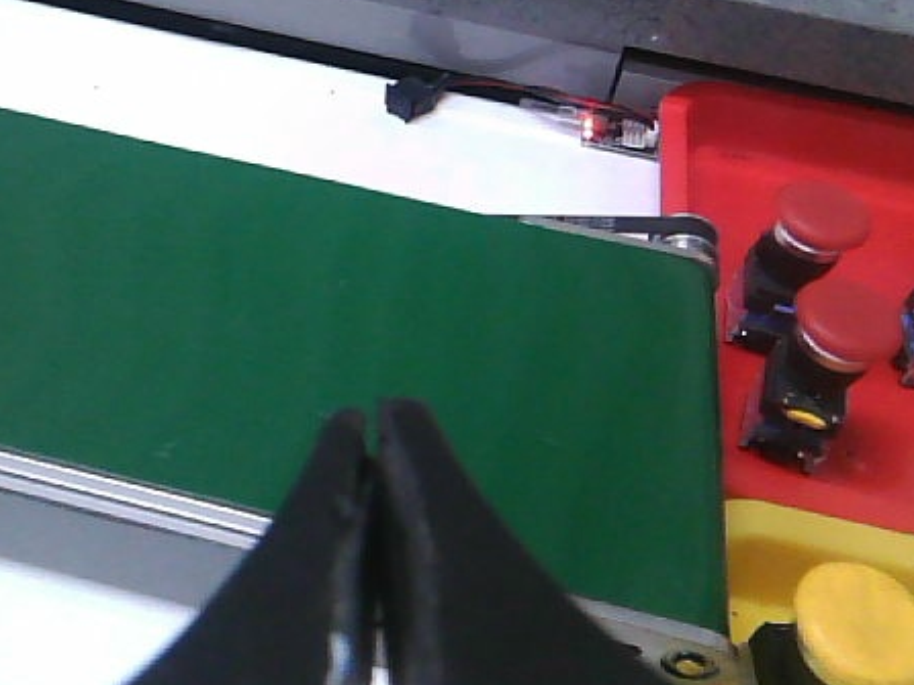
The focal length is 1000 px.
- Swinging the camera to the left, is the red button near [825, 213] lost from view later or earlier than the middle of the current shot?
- Earlier.
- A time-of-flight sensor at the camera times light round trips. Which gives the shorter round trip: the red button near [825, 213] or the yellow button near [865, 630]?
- The yellow button.
